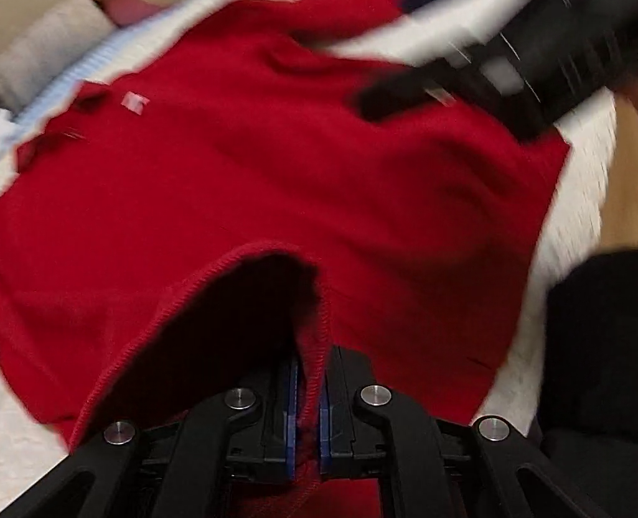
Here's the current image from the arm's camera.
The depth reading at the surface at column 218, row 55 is 45.4 centimetres.
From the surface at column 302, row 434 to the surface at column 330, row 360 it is 2.3 centimetres.
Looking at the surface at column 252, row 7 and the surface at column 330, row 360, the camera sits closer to the surface at column 330, row 360.
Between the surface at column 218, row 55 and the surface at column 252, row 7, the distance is 9.4 centimetres.
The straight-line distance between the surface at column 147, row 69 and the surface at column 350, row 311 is 47.3 centimetres.
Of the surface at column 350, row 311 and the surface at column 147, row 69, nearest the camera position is the surface at column 350, row 311.
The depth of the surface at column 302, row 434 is 7.7 centimetres.
